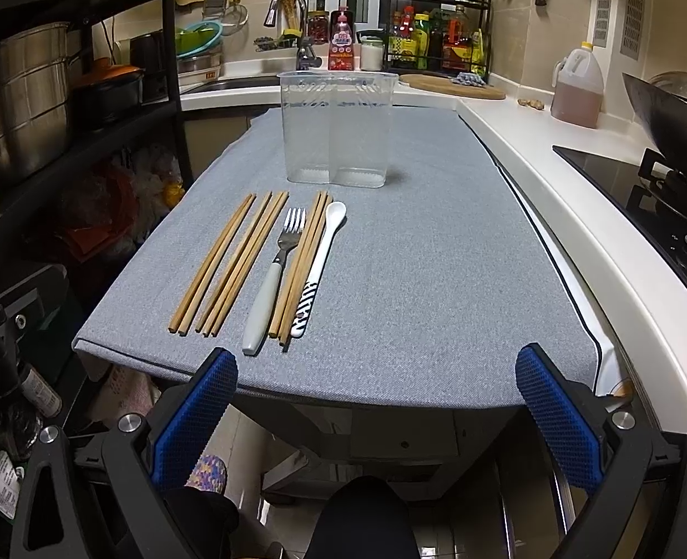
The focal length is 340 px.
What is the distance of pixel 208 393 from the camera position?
0.308 ft

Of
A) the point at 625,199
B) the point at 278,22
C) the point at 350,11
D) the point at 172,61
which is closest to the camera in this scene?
the point at 625,199

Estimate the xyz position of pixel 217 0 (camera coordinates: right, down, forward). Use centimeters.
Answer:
(-59.0, -118.3, 103.2)

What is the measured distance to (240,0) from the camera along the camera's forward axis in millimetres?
1042

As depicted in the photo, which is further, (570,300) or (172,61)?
(172,61)

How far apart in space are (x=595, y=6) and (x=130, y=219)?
149.9 cm

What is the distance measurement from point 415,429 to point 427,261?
1.113 feet

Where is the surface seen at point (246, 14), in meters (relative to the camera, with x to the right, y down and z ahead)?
(-0.453, -1.108, 1.086)

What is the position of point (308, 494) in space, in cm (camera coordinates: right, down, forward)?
(-10.0, 53.9, 72.8)

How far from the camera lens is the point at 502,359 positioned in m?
0.232

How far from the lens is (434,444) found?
502mm

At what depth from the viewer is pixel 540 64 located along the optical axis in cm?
74.6

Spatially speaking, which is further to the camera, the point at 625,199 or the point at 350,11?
the point at 350,11

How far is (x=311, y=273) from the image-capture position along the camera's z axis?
1.015ft

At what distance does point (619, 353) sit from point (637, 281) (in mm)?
64

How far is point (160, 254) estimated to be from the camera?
0.337 m

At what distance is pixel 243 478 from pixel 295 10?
5.360 feet

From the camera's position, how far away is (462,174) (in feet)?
1.590

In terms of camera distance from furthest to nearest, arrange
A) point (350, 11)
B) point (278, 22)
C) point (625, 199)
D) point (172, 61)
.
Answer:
point (350, 11)
point (278, 22)
point (172, 61)
point (625, 199)

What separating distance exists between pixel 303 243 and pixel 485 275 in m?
0.185

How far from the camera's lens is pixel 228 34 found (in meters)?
1.125

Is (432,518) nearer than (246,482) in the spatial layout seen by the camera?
Yes

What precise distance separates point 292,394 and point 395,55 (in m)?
1.245
